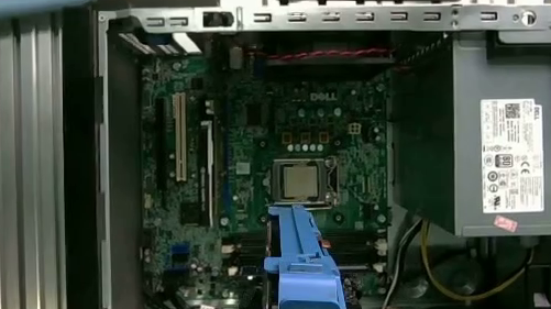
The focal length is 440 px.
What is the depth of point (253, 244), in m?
0.428
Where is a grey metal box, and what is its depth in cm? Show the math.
Pixel: (494, 144)
Opposite edges: (482, 37), (482, 235)
Size in pixels = 235 - 37 = 198 px
Physical size: about 13.5 cm
Depth = focal length * physical size / size in pixels = 440 * 13.5 / 198 = 30.0 cm
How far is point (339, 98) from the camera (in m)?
0.436
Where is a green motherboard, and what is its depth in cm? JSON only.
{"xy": [274, 144], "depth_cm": 43.5}
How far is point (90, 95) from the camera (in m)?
0.279
